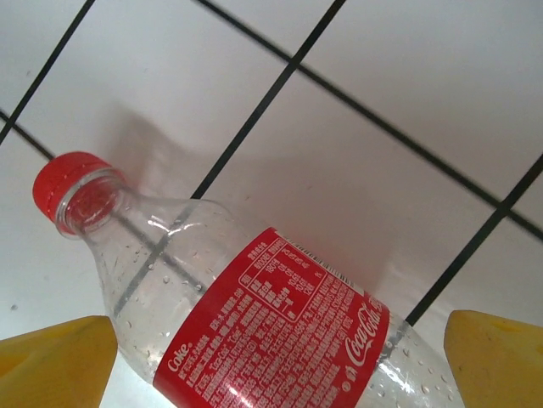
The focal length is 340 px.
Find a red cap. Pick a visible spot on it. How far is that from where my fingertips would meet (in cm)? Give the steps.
Where the fingertips would meet: at (278, 331), depth: about 9.3 cm
Red cap: at (66, 169), depth: about 12.9 cm
Forward = object depth - fingertip depth = 12.9 - 9.3 = 3.6 cm
Right of the fingertips: about -8.1 cm
Down from the fingertips: about -4.9 cm
Total distance = sqrt(forward^2 + right^2 + down^2) = sqrt(3.6^2 + (-8.1)^2 + (-4.9)^2) = 10.1 cm
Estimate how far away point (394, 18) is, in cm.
13.2
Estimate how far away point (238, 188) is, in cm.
14.2
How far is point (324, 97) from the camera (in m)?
0.137
